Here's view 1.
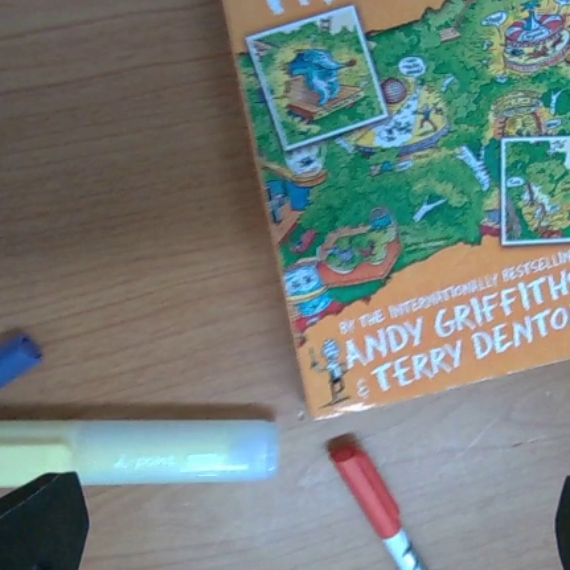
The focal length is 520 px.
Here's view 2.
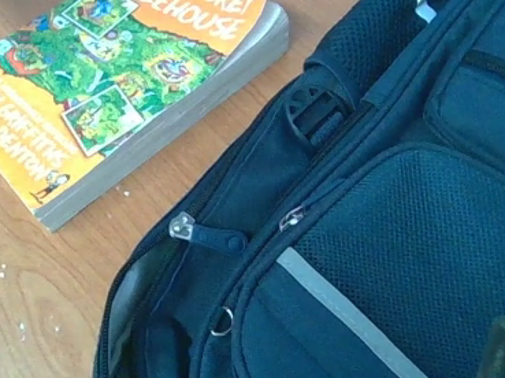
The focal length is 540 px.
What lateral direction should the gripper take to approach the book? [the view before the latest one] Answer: Right
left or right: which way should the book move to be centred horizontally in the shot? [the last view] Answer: Right
